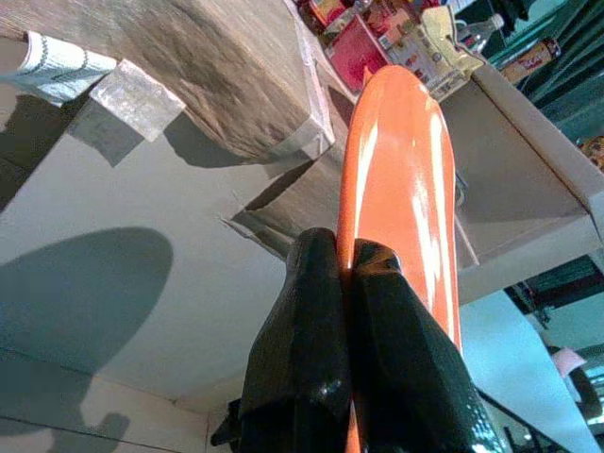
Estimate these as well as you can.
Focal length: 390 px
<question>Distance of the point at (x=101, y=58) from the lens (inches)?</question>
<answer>About 13 in.</answer>
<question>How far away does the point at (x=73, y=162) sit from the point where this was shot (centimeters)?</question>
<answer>About 45 cm.</answer>
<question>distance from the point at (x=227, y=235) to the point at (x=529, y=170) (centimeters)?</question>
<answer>About 52 cm.</answer>
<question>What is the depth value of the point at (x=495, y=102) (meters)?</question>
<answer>About 0.77 m.</answer>
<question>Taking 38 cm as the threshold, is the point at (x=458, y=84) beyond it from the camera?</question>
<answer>Yes.</answer>
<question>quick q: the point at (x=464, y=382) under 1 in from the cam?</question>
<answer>No.</answer>
